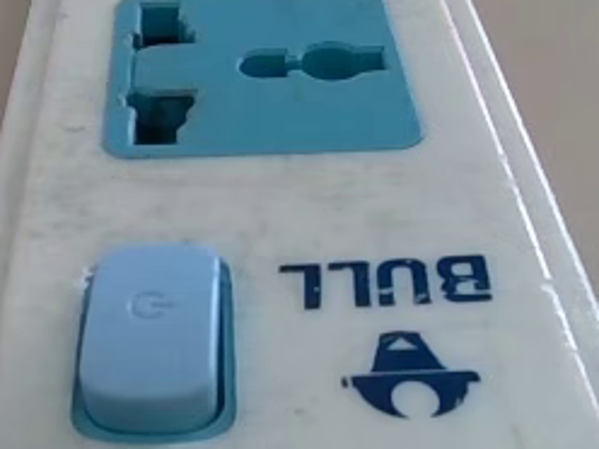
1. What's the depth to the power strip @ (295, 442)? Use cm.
About 7.1 cm from the camera.
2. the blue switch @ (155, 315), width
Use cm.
Roughly 1.1 cm.
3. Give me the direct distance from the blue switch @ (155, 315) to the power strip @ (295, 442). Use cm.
1.5 cm or so.
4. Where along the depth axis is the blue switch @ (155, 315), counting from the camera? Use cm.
The blue switch @ (155, 315) sits about 7.6 cm away.
